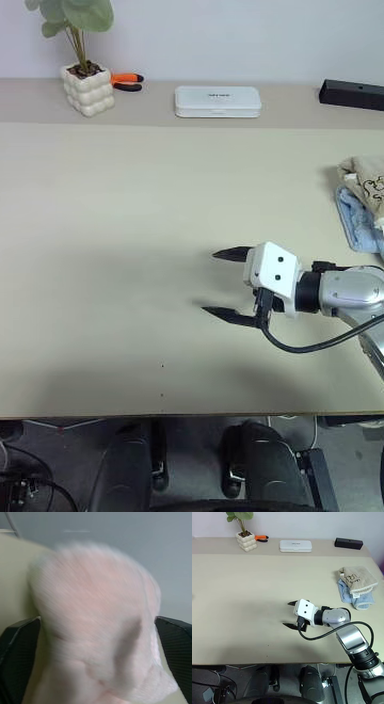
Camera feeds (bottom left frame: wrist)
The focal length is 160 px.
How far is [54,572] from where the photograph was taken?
8.8 centimetres

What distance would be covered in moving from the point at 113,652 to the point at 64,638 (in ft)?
0.111

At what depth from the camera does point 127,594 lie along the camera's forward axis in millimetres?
107

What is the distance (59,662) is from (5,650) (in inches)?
1.46

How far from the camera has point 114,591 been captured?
103 mm

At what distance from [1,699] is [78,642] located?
4.5 centimetres

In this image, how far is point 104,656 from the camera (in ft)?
0.329

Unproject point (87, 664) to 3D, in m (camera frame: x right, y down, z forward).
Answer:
(-0.005, 0.033, 0.096)

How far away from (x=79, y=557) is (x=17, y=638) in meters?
0.055

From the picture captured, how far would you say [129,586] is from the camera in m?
0.110

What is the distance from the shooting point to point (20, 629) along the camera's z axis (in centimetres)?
7.3

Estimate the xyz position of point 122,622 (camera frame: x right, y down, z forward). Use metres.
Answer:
(0.017, 0.009, 0.104)

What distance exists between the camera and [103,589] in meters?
0.099

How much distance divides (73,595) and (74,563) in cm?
1.9

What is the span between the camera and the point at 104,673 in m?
0.103

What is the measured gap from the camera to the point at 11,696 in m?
0.062

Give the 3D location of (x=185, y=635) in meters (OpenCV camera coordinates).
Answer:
(0.041, 0.013, 0.079)

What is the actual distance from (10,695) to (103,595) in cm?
6.7
